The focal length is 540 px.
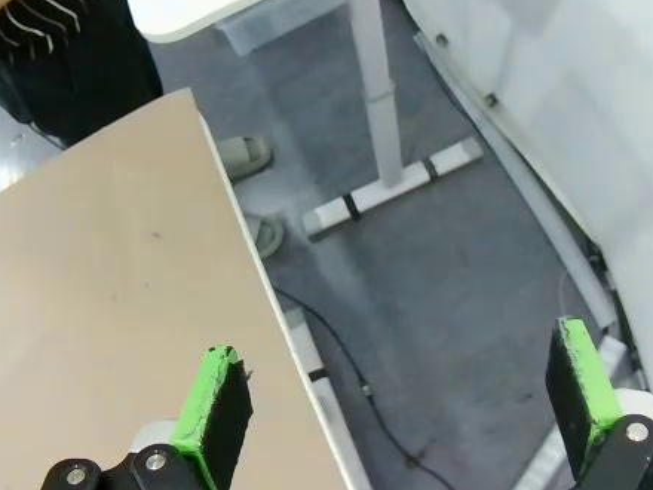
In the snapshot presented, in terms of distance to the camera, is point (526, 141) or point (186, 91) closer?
point (186, 91)

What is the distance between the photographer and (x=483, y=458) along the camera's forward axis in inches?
46.55

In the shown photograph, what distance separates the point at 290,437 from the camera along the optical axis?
1.155ft

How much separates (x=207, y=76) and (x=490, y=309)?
111.0cm

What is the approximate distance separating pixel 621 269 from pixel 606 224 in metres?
0.117

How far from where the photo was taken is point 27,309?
395mm

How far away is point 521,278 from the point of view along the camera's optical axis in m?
1.337

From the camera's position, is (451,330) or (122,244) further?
(451,330)

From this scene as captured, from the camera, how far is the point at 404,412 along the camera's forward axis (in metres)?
1.235

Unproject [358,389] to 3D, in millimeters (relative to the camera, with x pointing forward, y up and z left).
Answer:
(1261, -347, -77)

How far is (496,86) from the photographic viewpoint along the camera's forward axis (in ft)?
4.083

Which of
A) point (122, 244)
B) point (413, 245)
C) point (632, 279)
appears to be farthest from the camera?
point (413, 245)

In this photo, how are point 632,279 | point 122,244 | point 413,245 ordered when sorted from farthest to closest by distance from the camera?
point 413,245, point 632,279, point 122,244

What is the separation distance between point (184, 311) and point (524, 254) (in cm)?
115.5

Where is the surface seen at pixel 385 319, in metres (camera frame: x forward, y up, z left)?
(1.320, -0.186, -0.145)

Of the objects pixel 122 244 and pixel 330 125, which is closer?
pixel 122 244

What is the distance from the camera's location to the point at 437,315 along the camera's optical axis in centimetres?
131.5

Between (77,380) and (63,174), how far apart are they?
18.5cm

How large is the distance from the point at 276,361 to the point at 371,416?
0.933m

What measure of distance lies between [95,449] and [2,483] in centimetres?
9.4

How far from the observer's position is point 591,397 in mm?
90

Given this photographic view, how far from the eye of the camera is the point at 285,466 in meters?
0.344

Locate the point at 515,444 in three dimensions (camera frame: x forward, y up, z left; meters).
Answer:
(1.186, -0.483, -0.455)
